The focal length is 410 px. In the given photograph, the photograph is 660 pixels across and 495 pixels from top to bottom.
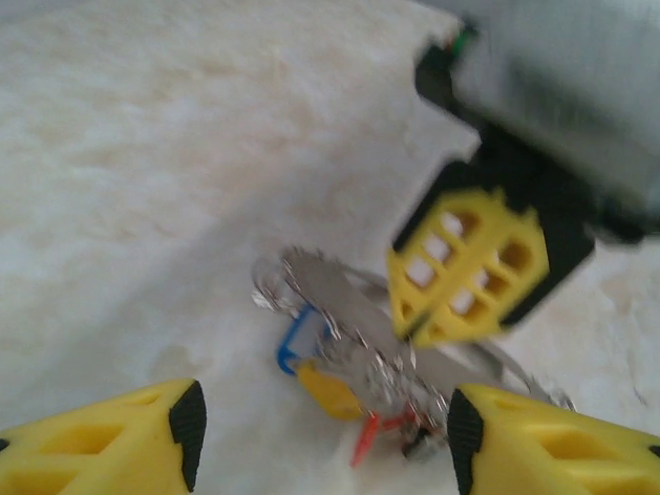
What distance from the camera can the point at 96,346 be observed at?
0.227m

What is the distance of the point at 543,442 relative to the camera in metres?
0.073

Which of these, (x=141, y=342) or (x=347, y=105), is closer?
(x=141, y=342)

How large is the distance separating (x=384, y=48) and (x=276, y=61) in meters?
0.136

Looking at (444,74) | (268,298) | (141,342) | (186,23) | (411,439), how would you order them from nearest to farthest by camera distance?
(444,74) → (411,439) → (141,342) → (268,298) → (186,23)

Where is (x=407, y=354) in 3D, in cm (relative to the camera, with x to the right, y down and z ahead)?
(3.2, 4.5, 17.1)

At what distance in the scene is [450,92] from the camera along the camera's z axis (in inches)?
5.10

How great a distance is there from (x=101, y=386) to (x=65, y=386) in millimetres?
18

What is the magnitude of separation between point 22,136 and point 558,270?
0.387 metres

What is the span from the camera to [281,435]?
210mm

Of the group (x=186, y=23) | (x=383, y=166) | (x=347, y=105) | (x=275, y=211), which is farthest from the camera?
(x=186, y=23)

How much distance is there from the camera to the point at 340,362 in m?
0.180

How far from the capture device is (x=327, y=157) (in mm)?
353

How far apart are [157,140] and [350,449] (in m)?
0.281

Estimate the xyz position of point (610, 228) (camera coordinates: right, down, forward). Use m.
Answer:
(0.102, -0.007, 0.151)

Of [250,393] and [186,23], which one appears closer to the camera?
[250,393]

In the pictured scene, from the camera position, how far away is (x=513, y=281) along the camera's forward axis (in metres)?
0.136

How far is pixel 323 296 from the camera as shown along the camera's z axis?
18.9 cm

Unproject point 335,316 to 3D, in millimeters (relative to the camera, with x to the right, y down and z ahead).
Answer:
(2, 30, 183)

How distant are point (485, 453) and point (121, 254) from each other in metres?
0.256

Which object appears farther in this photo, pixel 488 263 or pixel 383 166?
pixel 383 166

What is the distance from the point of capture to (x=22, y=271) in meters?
0.251

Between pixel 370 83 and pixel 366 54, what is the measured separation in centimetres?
6.6
